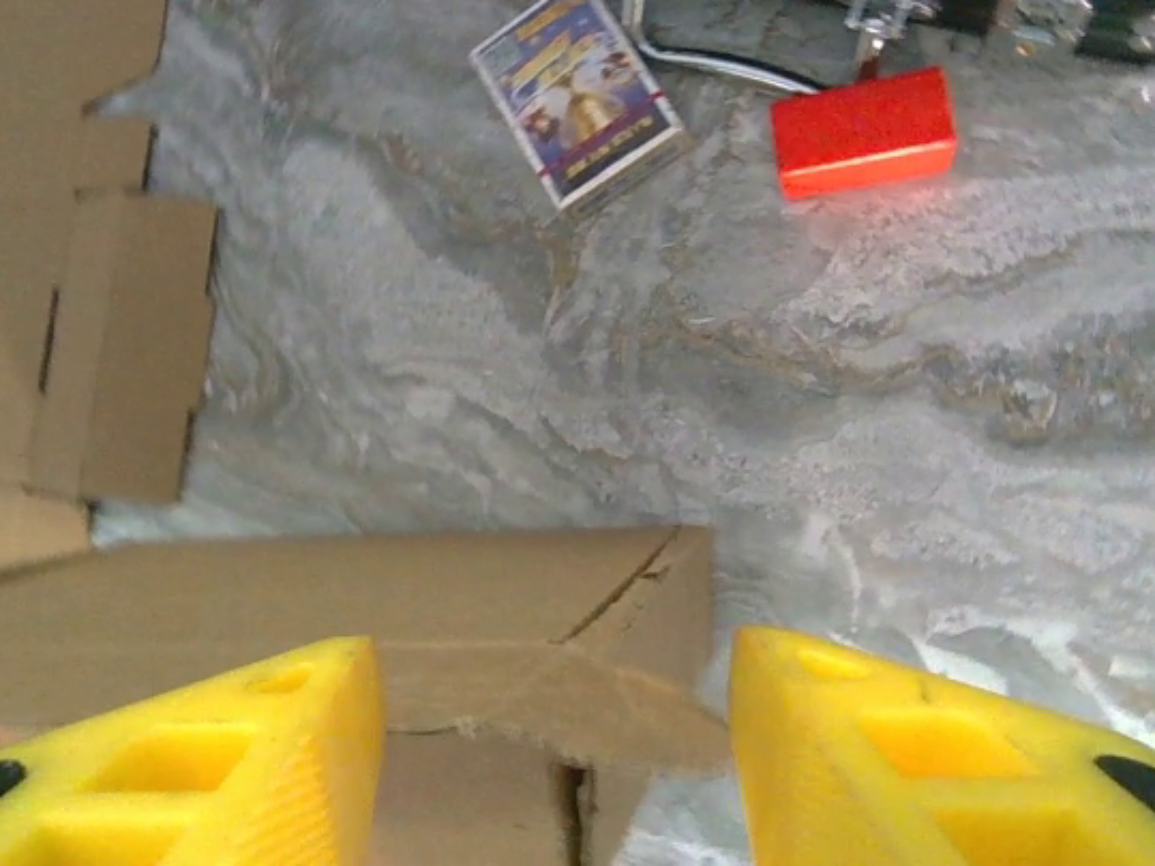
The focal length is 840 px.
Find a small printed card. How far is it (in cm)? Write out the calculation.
Position in the image: (590, 116)
Edges: (514, 132), (639, 57)
Span in pixels = sqrt((639 - 514)**2 + (132 - 57)**2) = 146 px
True span ~ 6.0 cm
Depth = focal length * true span / span in pixels = 840 * 6.0 / 146 = 34.5 cm
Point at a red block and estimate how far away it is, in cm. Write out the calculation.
Position in the image: (883, 129)
Edges: (776, 152), (953, 117)
Span in pixels = sqrt((953 - 776)**2 + (152 - 117)**2) = 180 px
True span ~ 6.0 cm
Depth = focal length * true span / span in pixels = 840 * 6.0 / 180 = 28.0 cm
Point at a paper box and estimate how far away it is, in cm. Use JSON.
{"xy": [37, 309], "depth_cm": 46.3}
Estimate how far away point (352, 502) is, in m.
0.380
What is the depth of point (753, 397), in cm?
32.6
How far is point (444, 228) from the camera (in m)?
0.382
